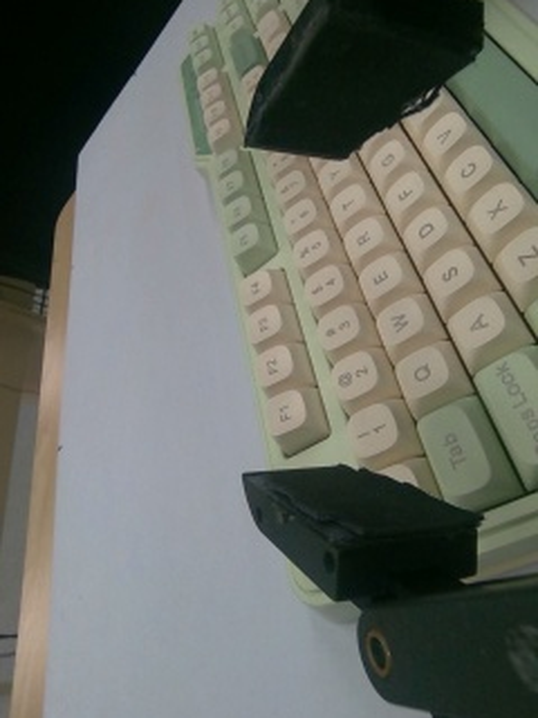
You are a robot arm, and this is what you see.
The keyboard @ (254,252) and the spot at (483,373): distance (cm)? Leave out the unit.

11.1

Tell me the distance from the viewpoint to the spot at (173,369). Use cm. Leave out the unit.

29.1

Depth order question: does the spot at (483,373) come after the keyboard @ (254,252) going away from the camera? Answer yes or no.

No

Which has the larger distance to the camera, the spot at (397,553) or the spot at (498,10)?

spot at (498,10)

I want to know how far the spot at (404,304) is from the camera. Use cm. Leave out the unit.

14.7

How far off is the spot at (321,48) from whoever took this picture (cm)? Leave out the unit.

7.4

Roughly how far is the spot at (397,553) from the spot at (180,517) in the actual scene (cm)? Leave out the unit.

19.5

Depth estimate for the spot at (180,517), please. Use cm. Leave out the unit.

24.5

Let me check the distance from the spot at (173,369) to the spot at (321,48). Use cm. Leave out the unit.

23.2

